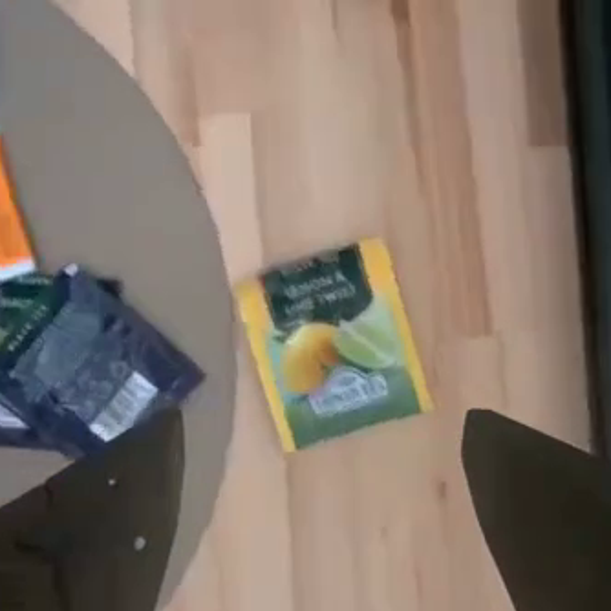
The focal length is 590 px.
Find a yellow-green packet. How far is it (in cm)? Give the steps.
Pixel: (322, 311)
Edges: (307, 259), (357, 429)
Size in pixels = √((357 − 307)² + (429 − 259)²) = 177 px
Real size ≈ 7.4 cm
Depth = focal length × real size / size in pixels = 590 × 7.4 / 177 = 24.7 cm
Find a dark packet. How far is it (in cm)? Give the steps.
Pixel: (86, 372)
Edges: (42, 434), (139, 315)
Size in pixels = √((139 − 42)² + (434 − 315)²) = 154 px
Real size ≈ 6.4 cm
Depth = focal length × real size / size in pixels = 590 × 6.4 / 154 = 24.5 cm
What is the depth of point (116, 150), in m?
0.252
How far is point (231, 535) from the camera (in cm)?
25.5
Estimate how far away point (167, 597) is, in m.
0.257
